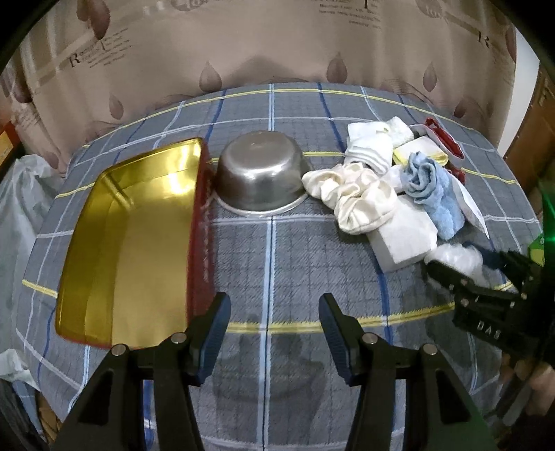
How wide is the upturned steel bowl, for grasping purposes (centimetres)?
9.9
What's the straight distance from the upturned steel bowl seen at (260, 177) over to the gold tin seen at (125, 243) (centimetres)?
18.3
